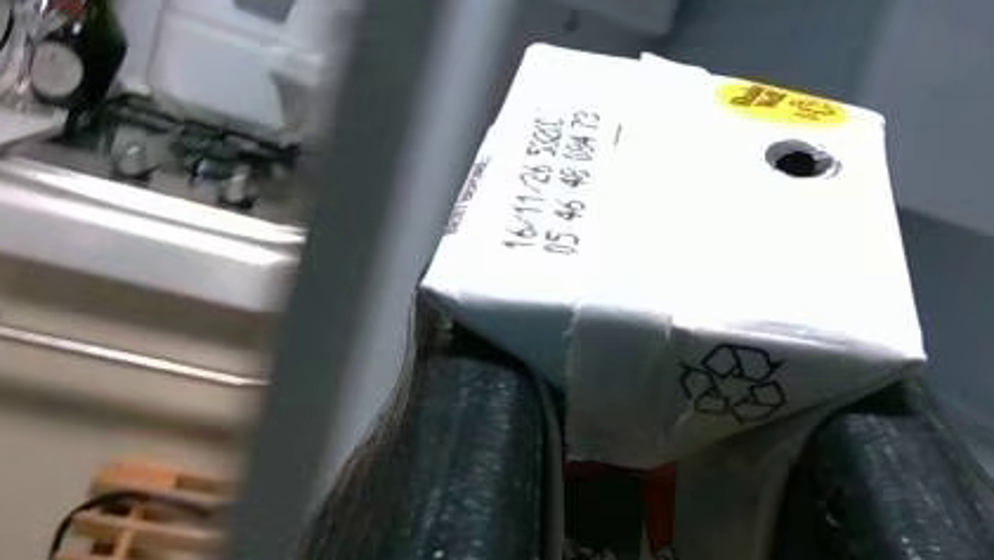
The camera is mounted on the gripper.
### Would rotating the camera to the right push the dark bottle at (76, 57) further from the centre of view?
yes

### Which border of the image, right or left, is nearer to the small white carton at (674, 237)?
right

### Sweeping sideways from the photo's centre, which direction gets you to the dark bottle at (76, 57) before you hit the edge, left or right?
left

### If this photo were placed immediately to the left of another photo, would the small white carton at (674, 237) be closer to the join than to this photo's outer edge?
yes

